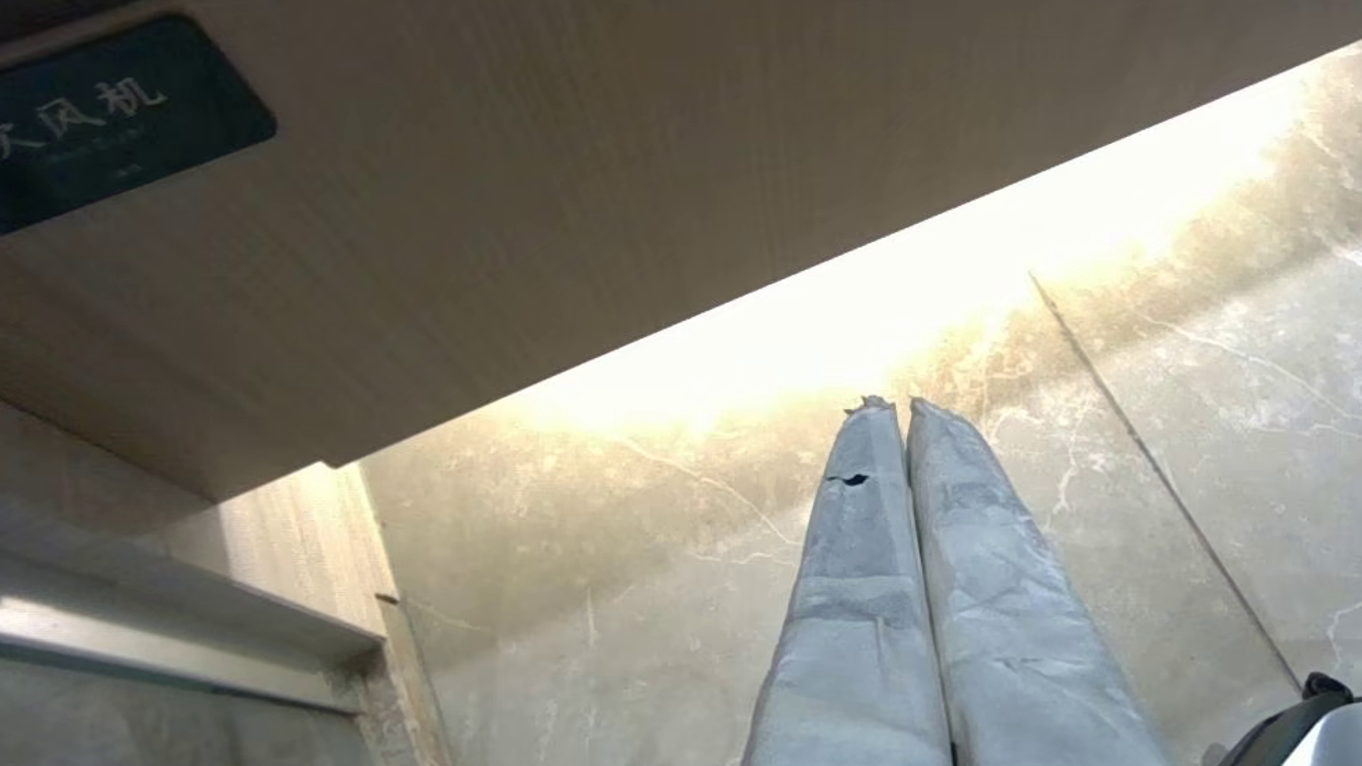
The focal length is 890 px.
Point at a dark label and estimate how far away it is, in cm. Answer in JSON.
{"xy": [91, 120], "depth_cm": 28.5}
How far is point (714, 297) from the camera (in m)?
0.529
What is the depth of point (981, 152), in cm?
51.6
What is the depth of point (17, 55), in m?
0.262
